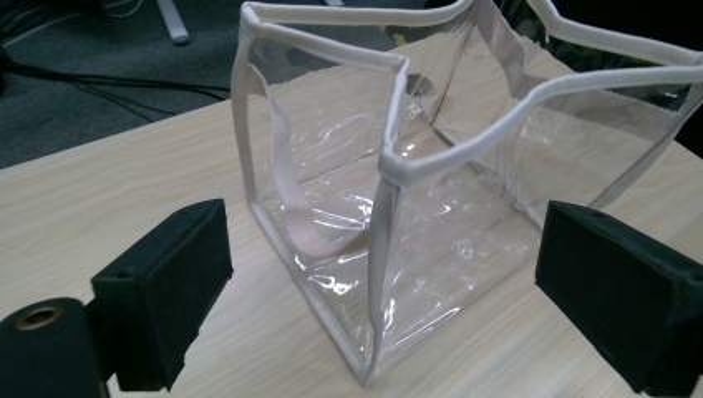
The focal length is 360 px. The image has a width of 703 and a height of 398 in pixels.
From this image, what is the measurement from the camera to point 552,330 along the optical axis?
31.9 cm

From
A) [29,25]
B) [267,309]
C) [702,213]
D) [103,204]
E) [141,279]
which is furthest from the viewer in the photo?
[29,25]

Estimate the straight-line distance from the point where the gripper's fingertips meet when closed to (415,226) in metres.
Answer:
0.26

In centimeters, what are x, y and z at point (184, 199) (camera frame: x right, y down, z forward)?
(-16.6, 0.0, 35.8)

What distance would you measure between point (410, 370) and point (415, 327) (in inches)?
1.38

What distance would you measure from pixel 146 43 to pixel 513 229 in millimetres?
1628

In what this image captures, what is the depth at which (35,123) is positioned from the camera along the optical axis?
117.5cm

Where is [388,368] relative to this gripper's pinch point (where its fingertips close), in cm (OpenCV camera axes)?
(2.0, 12.9, 17.6)

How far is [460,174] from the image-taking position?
41.1 cm

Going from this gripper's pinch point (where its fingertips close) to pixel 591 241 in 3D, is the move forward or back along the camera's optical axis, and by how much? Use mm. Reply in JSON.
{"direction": "back", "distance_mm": 37}

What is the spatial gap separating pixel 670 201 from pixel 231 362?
1.658ft

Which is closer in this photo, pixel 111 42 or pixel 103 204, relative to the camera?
pixel 103 204

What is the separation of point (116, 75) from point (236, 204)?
133.6cm

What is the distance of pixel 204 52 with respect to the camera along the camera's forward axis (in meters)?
1.47

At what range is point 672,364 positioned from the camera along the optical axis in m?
0.06

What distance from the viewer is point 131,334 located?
0.06 meters

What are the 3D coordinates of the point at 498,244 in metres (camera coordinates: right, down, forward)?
(0.149, 0.046, 0.364)

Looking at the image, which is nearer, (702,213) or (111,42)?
(702,213)

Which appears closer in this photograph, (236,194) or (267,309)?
(267,309)

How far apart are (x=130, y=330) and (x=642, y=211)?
50.6cm

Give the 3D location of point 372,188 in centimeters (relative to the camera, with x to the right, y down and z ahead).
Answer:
(2.2, -1.2, 38.8)

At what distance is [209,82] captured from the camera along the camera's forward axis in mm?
1374

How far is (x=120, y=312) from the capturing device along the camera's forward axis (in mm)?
61

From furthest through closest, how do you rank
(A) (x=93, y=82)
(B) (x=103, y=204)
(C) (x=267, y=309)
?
1. (A) (x=93, y=82)
2. (B) (x=103, y=204)
3. (C) (x=267, y=309)

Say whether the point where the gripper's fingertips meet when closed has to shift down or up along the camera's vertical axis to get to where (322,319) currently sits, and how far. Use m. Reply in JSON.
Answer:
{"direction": "down", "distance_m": 0.094}

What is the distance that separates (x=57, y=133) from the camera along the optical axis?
116.0cm

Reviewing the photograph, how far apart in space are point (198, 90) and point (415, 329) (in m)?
1.31
